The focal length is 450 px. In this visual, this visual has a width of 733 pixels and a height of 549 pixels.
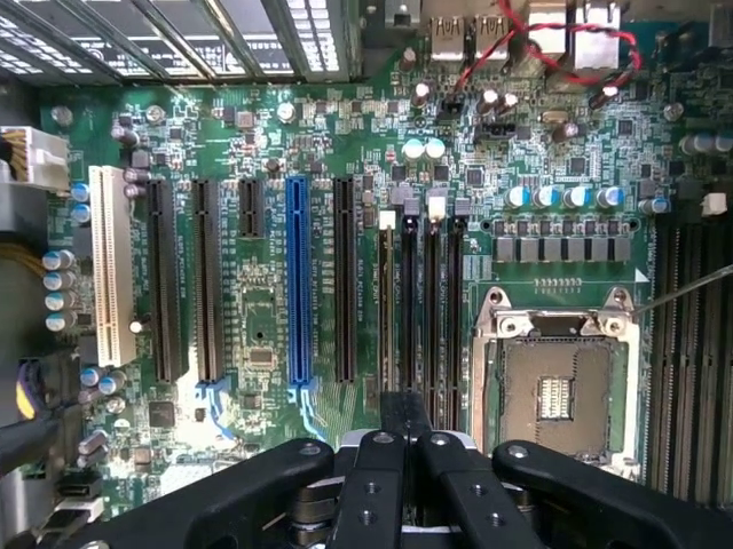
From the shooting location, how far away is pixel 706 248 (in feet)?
0.661

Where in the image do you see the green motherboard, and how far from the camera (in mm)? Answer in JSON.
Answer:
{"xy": [265, 149], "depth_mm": 203}

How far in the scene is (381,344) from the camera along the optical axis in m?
0.207

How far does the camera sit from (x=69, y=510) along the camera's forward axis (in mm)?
209

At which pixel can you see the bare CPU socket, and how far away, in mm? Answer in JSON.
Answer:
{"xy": [554, 395], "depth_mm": 208}

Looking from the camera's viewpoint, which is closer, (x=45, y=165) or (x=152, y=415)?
(x=45, y=165)

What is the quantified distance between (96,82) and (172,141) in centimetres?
4.1

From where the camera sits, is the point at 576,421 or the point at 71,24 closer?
the point at 71,24

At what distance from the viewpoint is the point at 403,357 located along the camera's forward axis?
207 mm

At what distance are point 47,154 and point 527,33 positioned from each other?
0.661 ft

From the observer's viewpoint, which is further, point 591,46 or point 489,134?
point 489,134

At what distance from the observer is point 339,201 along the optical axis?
0.200 metres

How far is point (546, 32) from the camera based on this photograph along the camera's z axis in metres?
0.170

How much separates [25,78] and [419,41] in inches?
6.72

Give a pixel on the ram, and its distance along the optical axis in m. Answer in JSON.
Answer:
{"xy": [383, 320], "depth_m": 0.206}

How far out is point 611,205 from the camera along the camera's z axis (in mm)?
197

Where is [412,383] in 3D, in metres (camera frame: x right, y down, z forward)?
(0.022, 0.048, 0.207)

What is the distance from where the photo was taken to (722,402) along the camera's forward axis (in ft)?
0.681

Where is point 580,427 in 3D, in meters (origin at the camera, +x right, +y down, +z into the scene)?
(0.100, 0.069, 0.209)

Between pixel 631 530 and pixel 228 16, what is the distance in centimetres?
17.3
